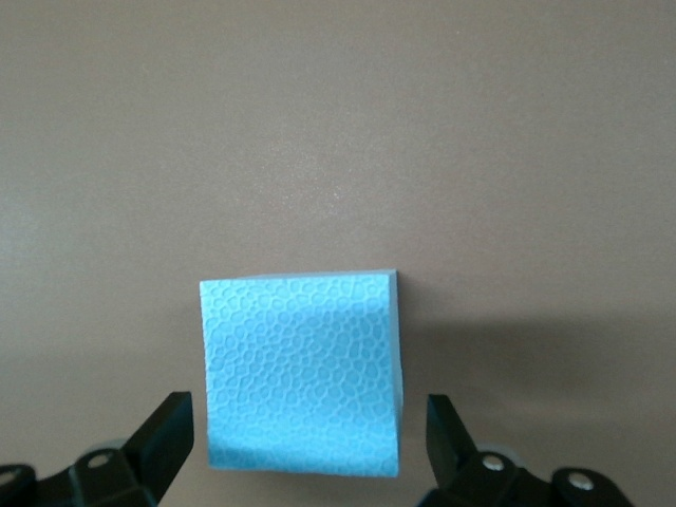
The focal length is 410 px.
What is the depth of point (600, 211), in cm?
16.6
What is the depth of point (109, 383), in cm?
20.2
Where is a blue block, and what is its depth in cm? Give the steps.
Pixel: (306, 395)
Opposite edges: (298, 275), (308, 471)
Span in pixels = √((308 − 298)² + (471 − 275)²) = 196 px
Physical span ≈ 5.9 cm
Distance = focal length × physical span ÷ span in pixels = 410 × 5.9 ÷ 196 = 12.3 cm
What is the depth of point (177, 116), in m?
0.198
